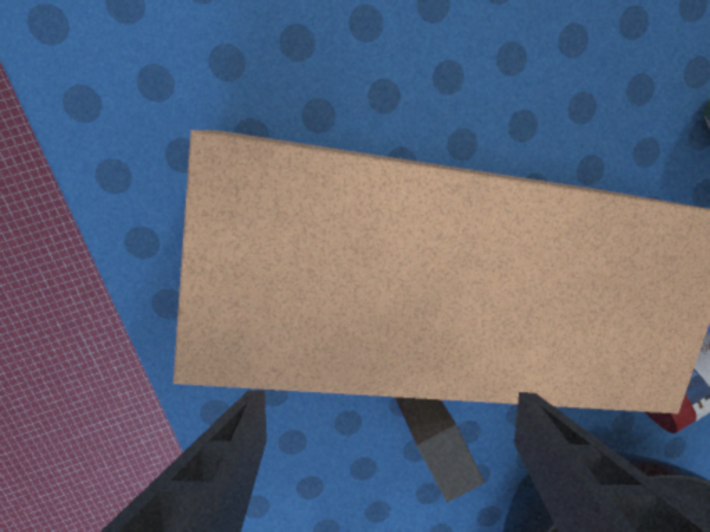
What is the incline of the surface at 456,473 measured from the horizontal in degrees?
0
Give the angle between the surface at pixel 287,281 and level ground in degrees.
0
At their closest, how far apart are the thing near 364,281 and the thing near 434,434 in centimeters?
1.7
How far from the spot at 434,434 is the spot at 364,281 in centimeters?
9.3
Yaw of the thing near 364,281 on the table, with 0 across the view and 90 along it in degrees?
9
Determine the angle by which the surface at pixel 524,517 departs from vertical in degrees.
23
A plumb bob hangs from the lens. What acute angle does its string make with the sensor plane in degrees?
72
